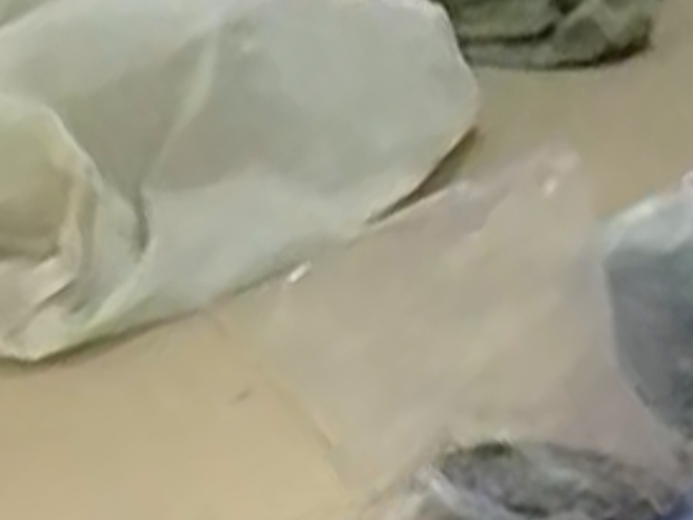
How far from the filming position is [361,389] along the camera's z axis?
118.0 cm

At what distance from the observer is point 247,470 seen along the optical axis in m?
1.30

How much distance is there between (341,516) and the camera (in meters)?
1.21

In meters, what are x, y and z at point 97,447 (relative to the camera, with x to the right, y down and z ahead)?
(-0.214, 0.162, 1.395)

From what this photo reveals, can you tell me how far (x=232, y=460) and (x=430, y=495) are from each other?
25.9cm

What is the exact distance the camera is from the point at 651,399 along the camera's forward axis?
4.119ft

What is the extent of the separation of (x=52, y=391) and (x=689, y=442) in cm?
54.3

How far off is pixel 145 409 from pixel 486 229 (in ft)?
1.41

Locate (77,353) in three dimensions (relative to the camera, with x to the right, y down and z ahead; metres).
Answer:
(-0.243, 0.084, 1.469)

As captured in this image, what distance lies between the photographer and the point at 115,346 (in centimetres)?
149.0

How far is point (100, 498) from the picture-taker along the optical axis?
4.465 ft

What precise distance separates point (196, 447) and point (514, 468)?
0.966 ft

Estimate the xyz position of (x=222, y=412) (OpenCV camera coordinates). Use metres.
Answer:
(-0.104, 0.128, 1.368)

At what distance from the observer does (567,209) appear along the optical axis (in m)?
1.11

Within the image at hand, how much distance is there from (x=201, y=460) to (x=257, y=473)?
0.277 ft

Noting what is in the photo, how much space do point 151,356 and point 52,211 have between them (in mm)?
175

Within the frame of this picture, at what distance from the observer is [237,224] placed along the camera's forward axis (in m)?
1.50

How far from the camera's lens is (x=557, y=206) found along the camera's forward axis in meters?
1.10
